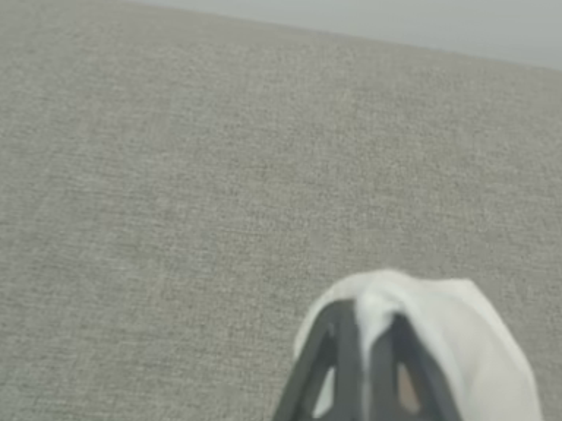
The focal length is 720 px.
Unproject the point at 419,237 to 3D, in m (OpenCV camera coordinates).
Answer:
(0.051, 0.010, 0.262)

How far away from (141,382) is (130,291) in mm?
36

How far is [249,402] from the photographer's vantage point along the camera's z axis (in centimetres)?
20.2

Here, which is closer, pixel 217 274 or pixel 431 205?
pixel 217 274

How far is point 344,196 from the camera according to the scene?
0.916ft

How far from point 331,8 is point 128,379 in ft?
1.50

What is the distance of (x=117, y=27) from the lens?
399 mm

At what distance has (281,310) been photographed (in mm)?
229

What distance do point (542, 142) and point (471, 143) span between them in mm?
39

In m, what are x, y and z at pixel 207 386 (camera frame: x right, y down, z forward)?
(-0.021, 0.050, 0.205)

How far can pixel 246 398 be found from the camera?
20.3 cm

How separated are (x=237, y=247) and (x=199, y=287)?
0.02 meters

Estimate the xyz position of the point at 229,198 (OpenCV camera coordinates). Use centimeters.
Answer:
(-1.9, -0.4, 27.2)

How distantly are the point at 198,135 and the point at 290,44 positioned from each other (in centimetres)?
12.2

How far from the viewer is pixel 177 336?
21.9 cm

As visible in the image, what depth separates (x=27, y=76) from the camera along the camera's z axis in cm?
33.7

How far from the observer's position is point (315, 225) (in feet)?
0.86

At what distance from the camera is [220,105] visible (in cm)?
33.0

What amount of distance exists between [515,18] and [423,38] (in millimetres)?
78
